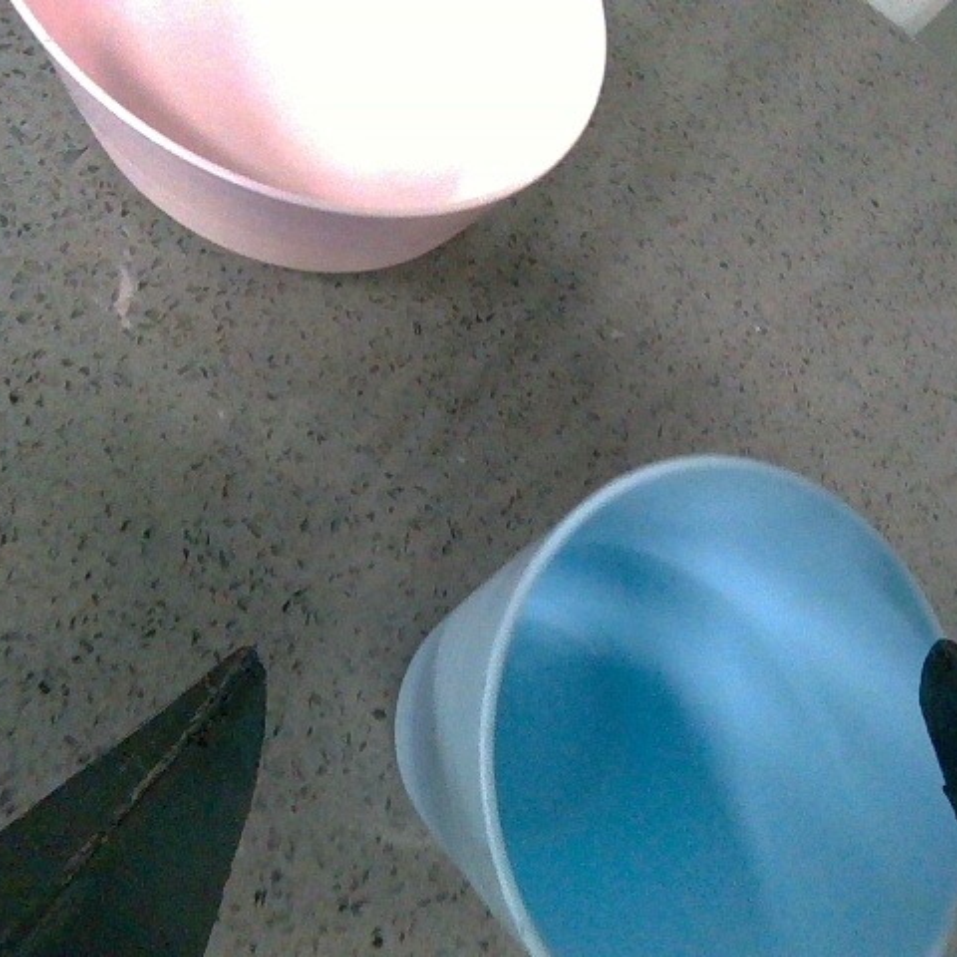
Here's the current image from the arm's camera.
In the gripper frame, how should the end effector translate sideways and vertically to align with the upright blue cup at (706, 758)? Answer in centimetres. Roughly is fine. 3 centimetres to the right / 5 centimetres down
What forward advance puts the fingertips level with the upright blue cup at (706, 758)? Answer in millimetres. Approximately 31 millimetres
